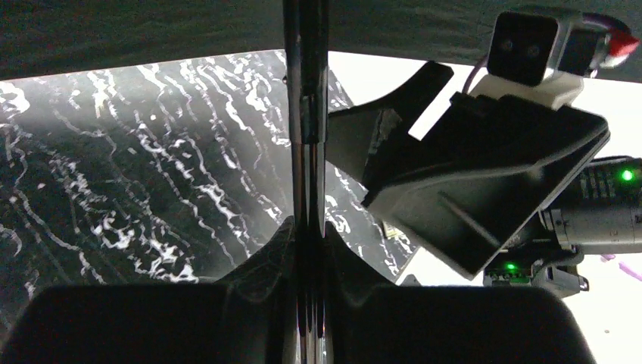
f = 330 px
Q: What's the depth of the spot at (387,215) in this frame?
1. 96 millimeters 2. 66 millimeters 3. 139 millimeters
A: 3. 139 millimeters
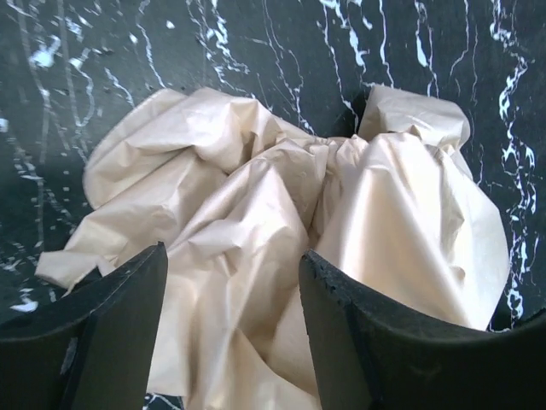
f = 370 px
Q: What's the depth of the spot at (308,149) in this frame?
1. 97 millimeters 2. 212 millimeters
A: 2. 212 millimeters
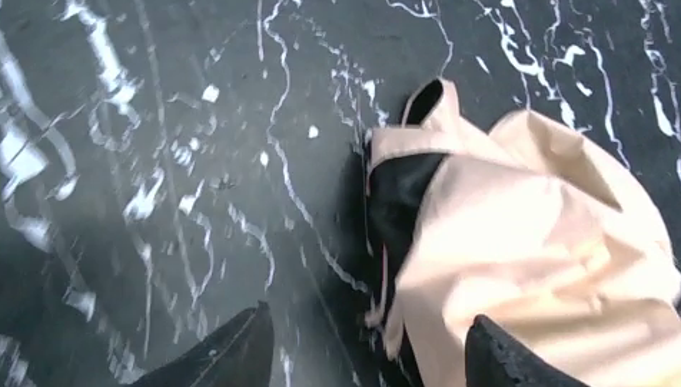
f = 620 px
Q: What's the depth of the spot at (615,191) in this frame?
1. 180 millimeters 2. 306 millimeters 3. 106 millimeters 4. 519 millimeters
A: 2. 306 millimeters
